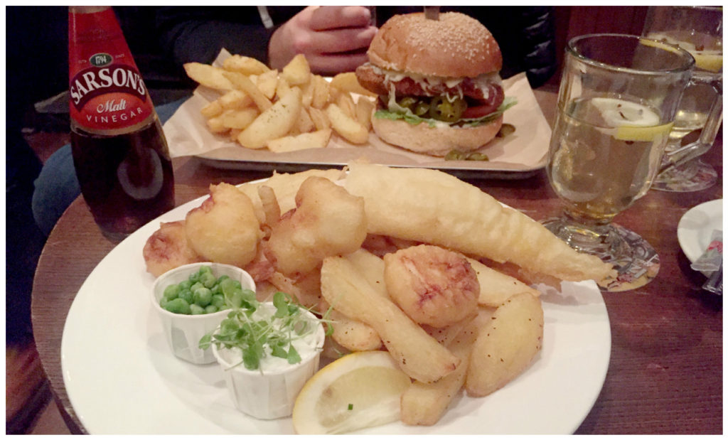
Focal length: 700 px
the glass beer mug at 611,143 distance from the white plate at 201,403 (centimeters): 29.4
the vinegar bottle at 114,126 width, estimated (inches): 2.3
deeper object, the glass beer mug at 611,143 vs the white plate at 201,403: glass beer mug
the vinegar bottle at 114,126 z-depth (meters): 0.444
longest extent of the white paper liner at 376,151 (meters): 0.339
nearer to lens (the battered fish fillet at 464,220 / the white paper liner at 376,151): battered fish fillet
